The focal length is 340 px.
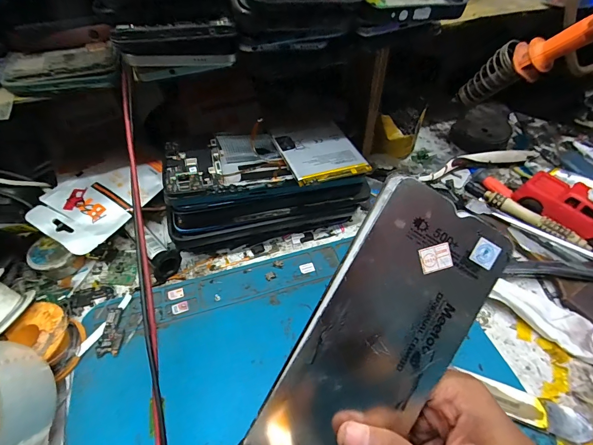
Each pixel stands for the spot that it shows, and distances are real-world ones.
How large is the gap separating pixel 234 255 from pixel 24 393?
0.17m

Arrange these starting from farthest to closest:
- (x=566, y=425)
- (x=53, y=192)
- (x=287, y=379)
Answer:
(x=53, y=192) > (x=566, y=425) > (x=287, y=379)

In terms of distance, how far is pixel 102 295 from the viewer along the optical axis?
0.949 ft

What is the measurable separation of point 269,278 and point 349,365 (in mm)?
142

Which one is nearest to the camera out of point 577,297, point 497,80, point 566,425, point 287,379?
point 287,379

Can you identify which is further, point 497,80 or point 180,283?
point 497,80

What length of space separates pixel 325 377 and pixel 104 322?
7.77 inches

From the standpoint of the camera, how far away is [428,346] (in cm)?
16.6

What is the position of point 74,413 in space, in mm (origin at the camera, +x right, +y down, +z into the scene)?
(-149, 128, 229)

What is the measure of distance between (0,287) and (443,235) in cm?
29.5

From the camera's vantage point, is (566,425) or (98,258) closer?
(566,425)

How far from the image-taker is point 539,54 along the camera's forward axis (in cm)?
29.5

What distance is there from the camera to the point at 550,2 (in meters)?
0.34

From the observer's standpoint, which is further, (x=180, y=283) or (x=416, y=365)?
(x=180, y=283)

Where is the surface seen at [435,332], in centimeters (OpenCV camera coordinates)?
(6.8, 5.4, 16.7)

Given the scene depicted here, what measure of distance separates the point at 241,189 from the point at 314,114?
118mm

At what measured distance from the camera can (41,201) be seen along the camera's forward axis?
296 millimetres

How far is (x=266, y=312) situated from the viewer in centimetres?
27.3

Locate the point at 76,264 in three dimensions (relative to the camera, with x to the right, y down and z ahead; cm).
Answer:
(-19.5, 3.7, 30.2)

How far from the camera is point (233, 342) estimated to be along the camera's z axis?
0.857 feet

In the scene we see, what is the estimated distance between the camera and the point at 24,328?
242mm

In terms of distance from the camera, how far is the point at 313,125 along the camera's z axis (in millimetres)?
310

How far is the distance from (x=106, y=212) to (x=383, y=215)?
246 mm
